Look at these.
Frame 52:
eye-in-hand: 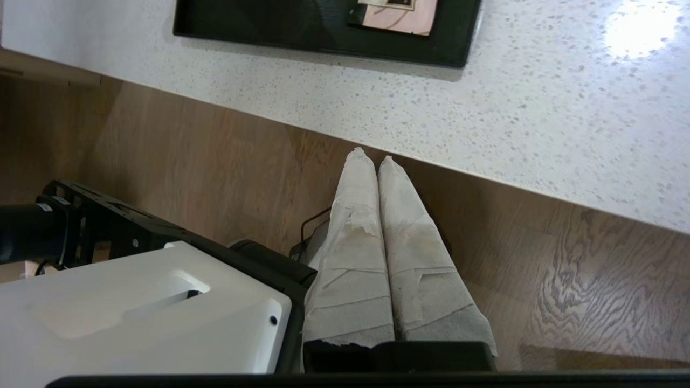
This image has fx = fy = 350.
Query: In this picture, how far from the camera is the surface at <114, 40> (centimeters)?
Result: 48.4 cm
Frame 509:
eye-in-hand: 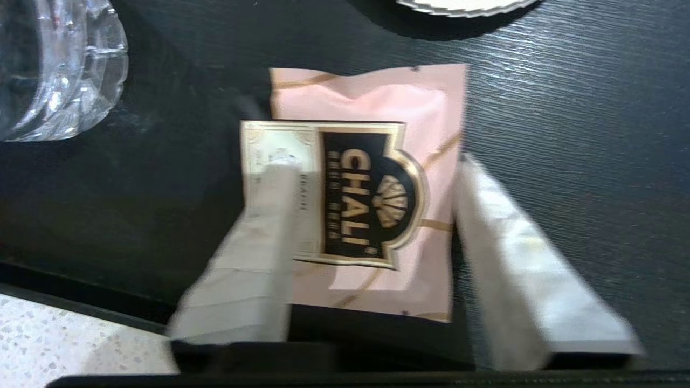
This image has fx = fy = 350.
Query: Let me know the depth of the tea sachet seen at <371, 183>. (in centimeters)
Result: 10.8 cm
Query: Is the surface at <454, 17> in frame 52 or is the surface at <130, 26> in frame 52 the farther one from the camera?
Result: the surface at <130, 26> in frame 52
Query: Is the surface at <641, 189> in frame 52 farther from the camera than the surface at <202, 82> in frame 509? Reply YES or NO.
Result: YES
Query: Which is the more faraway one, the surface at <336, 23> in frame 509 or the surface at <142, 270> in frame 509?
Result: the surface at <142, 270> in frame 509
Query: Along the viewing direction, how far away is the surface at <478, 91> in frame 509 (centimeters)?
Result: 11.5 cm
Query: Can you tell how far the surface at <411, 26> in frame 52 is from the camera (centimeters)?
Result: 29.4 cm
